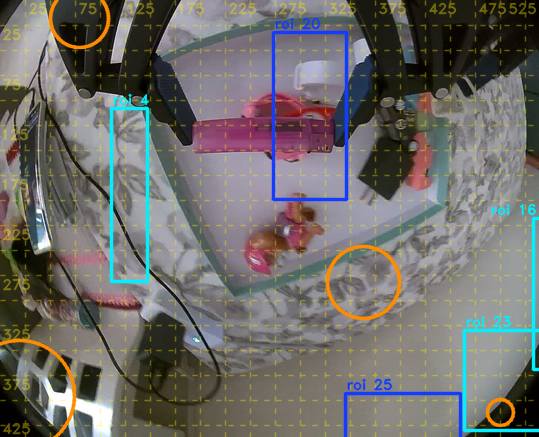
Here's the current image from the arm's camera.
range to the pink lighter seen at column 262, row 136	4.2 inches
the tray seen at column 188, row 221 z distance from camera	6.4 inches
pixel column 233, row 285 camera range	8.2 inches
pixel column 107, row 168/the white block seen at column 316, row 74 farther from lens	pixel column 107, row 168
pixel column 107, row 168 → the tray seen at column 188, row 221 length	4.2 inches
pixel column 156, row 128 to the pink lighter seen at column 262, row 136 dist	3.8 inches
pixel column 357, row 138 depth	7.3 inches
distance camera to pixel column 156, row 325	7.1 inches
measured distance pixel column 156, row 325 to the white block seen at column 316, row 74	11.4 inches
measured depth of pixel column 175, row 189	6.2 inches
